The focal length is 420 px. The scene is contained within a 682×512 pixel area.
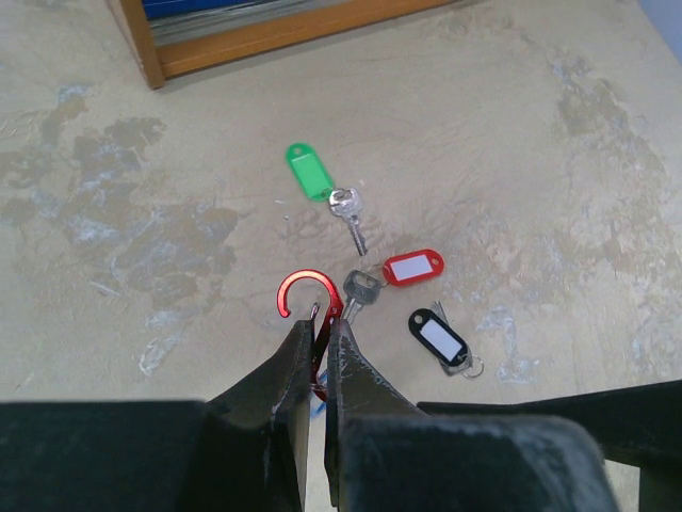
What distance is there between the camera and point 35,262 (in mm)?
249

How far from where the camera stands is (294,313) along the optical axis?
0.277 metres

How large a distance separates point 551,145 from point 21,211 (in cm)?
40.4

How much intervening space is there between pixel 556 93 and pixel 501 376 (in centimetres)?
26.6

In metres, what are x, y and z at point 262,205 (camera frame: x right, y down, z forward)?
(-0.059, -0.038, 0.290)

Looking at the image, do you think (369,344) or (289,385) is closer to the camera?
(289,385)

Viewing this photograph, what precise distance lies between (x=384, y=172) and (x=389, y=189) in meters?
0.014

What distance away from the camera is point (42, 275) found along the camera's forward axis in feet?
0.812

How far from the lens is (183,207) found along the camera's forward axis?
10.92 inches

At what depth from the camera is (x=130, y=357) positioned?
247 mm

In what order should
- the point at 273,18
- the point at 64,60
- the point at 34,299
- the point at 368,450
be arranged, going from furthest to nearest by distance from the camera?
the point at 273,18
the point at 64,60
the point at 34,299
the point at 368,450

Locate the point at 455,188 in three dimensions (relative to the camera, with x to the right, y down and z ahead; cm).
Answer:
(8.7, -5.7, 33.0)

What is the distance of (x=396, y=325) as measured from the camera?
0.290 m

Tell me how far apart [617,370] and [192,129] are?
0.369 metres

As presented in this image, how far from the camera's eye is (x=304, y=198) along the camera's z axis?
29.8 cm

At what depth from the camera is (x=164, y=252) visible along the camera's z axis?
0.877 ft

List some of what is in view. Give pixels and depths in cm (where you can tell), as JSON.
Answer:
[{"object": "red keyring", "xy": [307, 275]}, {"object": "green-tagged key", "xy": [310, 174], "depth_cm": 30.0}, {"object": "red-tagged key", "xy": [412, 267], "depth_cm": 29.8}, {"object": "black-rimmed tag", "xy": [438, 337], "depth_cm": 29.0}]

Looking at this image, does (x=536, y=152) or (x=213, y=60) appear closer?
(x=213, y=60)
